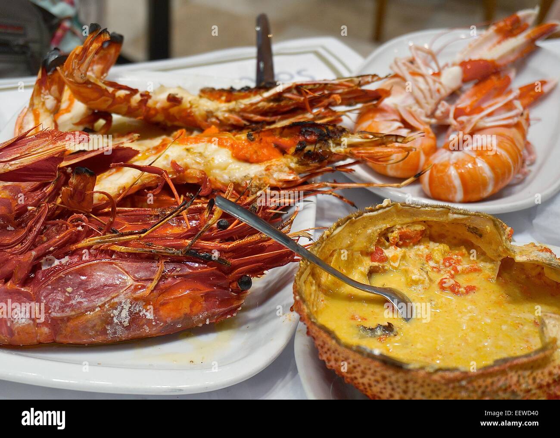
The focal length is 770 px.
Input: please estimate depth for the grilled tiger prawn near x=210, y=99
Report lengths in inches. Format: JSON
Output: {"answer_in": 21}
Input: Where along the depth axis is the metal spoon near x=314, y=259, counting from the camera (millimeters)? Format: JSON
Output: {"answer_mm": 378}
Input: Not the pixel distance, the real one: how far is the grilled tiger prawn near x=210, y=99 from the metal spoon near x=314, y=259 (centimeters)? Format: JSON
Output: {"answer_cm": 20}
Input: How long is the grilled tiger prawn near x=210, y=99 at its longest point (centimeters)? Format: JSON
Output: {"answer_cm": 22}
